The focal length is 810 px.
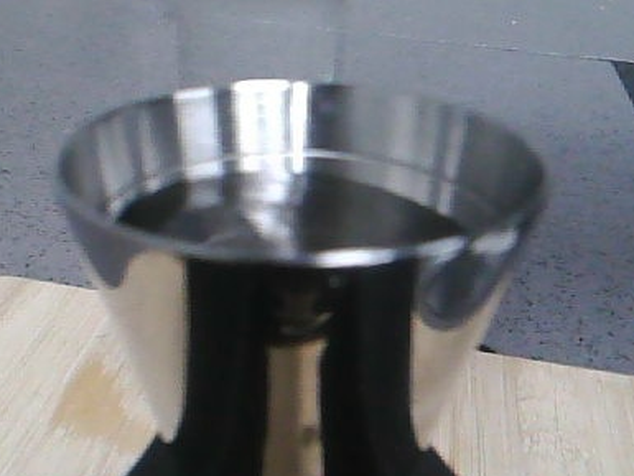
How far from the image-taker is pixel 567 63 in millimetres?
687

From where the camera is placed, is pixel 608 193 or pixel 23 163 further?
pixel 608 193

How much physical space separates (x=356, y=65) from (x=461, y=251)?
0.595 meters

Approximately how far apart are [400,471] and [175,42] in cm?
61.0

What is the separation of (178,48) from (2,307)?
1.259ft

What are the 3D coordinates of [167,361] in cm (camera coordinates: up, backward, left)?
(-1.0, -6.9, 1.3)

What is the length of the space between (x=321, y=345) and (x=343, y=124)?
4.1cm

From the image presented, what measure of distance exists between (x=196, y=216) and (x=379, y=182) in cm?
2.2

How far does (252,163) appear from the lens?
9.7cm

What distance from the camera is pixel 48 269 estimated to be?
34.8cm

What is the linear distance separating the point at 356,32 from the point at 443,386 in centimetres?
67.4

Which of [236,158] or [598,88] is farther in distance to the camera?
[598,88]

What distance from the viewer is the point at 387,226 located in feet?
0.309

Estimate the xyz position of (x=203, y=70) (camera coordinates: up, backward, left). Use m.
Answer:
(0.124, -0.596, 0.084)

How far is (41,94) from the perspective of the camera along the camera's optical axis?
1.715 feet

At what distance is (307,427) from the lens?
0.069 meters

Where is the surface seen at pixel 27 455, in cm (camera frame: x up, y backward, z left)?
(-6.2, -23.2, 8.3)

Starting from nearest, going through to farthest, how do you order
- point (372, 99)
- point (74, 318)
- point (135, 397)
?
point (372, 99), point (135, 397), point (74, 318)

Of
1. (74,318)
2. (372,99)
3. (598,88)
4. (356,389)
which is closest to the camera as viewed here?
(356,389)

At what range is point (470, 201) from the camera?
8.9cm

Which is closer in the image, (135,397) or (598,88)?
(135,397)

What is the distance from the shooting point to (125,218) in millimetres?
86

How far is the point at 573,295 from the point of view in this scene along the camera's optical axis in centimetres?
36.9
